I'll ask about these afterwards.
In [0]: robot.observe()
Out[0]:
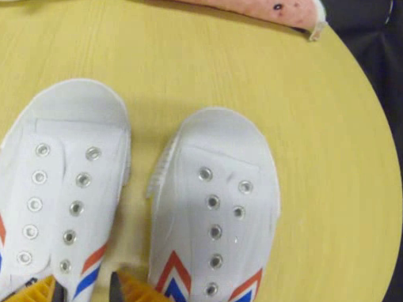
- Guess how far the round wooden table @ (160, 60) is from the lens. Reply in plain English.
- Approximately 24.7 cm.
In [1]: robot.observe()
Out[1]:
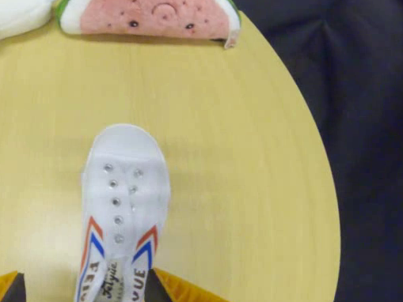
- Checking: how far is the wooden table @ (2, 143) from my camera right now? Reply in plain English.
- Estimated at 23.0 cm.
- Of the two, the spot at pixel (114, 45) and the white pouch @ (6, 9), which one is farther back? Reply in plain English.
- The spot at pixel (114, 45), I'd say.
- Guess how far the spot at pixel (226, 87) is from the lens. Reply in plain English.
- It's about 40.9 cm away.
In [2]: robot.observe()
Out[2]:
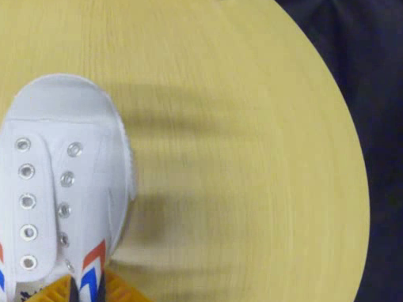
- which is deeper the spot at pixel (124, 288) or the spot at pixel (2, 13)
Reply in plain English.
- Looks like the spot at pixel (2, 13).
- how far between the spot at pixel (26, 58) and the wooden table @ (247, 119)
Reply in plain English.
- Approximately 21.9 cm.
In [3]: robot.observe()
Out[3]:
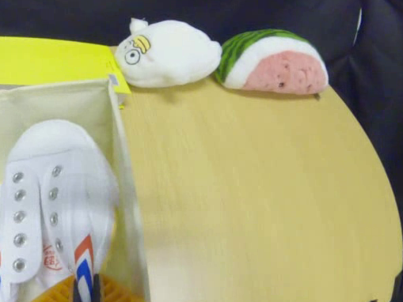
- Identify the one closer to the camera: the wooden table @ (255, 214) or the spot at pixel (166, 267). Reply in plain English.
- It's the spot at pixel (166, 267).
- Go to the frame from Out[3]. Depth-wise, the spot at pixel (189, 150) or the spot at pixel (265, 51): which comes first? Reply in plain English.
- The spot at pixel (189, 150) is the nearer one.
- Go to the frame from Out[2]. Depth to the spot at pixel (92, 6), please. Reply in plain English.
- Around 24.4 cm.
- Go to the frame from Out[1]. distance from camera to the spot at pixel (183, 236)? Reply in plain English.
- I'd estimate 26.2 cm.
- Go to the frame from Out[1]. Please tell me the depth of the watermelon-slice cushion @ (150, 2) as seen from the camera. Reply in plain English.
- 31.3 cm.
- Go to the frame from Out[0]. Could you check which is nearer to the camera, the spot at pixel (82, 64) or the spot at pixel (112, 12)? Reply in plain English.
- That would be the spot at pixel (82, 64).
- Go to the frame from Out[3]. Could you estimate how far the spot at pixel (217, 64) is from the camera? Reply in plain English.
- Roughly 46.0 cm.
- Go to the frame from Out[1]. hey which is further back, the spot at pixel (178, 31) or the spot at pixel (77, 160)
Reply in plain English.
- The spot at pixel (178, 31), I'd say.
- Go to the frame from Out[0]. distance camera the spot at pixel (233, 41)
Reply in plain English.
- It's about 30.7 cm away.
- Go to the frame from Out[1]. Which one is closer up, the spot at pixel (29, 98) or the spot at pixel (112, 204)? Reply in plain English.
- The spot at pixel (112, 204) is closest.
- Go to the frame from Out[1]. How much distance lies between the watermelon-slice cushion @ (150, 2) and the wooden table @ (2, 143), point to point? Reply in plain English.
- Roughly 30.9 cm.
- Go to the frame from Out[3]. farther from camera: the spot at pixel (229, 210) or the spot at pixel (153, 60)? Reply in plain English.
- The spot at pixel (153, 60) is farther.
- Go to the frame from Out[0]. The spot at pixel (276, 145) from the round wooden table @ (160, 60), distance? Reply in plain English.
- It comes to 14.8 cm.
